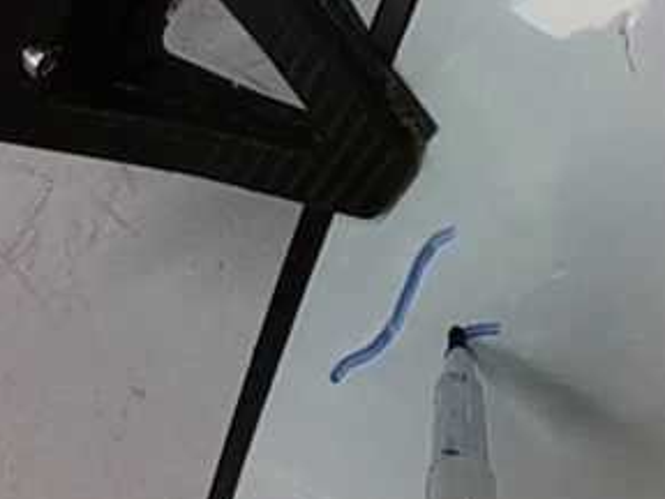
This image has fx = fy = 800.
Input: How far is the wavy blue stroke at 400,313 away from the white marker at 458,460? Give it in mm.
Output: around 39 mm
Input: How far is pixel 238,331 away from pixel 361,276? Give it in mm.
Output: around 144 mm
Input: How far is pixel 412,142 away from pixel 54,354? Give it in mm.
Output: around 188 mm
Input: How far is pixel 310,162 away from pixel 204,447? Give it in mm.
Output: around 154 mm
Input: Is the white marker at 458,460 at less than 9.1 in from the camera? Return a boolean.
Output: true
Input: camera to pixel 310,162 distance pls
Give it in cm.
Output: around 12.6 cm
